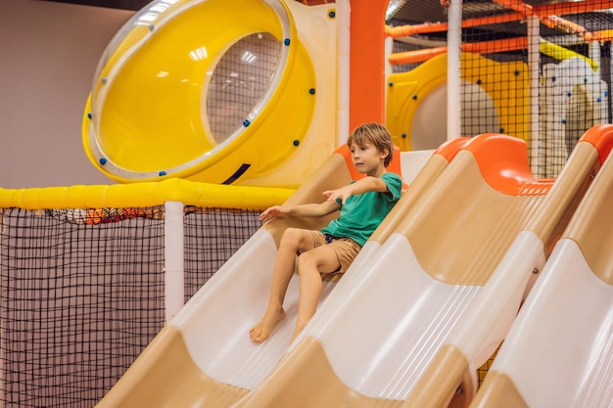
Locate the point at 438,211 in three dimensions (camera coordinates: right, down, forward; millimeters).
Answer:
(380, 23, 1984)

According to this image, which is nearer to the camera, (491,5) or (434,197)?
(434,197)

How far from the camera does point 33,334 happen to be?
3002 mm

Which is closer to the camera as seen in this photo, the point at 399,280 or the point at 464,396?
the point at 464,396

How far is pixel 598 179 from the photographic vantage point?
66.1 inches

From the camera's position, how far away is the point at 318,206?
2.24 meters

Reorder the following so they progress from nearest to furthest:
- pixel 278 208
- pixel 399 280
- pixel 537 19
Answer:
pixel 399 280
pixel 278 208
pixel 537 19

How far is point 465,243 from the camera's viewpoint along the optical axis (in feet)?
6.49

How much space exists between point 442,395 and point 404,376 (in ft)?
0.90

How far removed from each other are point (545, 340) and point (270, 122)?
158 cm

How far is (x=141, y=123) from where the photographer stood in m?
3.01

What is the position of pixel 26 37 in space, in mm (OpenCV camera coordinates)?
(-1808, -1077, 4453)

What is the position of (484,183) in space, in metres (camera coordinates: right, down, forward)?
(0.55, -0.06, 2.13)

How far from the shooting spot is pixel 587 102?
4.89 meters

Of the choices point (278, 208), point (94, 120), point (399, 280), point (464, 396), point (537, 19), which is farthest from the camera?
point (537, 19)

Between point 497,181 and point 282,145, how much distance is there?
100cm

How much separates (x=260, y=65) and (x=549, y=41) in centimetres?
358

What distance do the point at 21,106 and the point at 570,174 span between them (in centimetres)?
369

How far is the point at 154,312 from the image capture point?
3.45m

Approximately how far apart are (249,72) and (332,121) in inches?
18.0

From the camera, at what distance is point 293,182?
113 inches

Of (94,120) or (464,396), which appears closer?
(464,396)

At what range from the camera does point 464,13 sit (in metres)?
5.30
